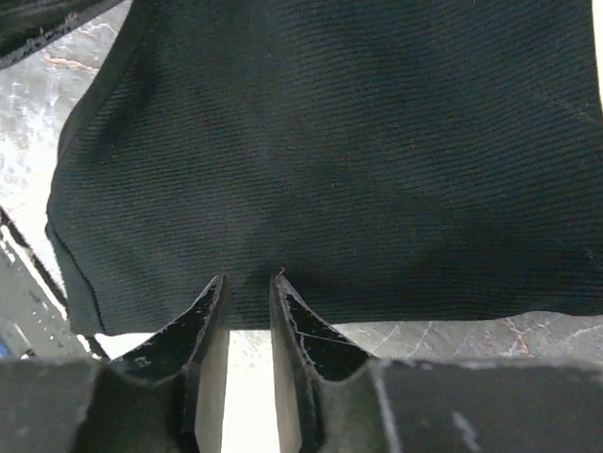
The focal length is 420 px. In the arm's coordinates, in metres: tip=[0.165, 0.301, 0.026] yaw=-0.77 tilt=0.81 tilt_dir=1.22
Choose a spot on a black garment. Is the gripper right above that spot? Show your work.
Black garment: pixel (355, 144)
Where the gripper would land: (262, 275)
Gap right in the image ≈ 0.035 m
Gap up in the image ≈ 0.048 m
Image right, in the arm's axes = (cos(yaw), sin(yaw)) = (cos(-0.77), sin(-0.77)) = (0.718, -0.696)
Image up, in the arm's axes = (-sin(yaw), cos(yaw)) = (0.696, 0.718)
Move = gap right × image right + gap up × image up = 0.035 × (0.718, -0.696) + 0.048 × (0.696, 0.718) = (0.059, 0.010) m
New position = tip + move = (0.165, 0.301) + (0.059, 0.010) = (0.224, 0.311) m
Length of the move = √(0.059² + 0.010²) = 0.060 m
Lined up (within 0.02 m)? 0.060 ≥ 0.02, so no
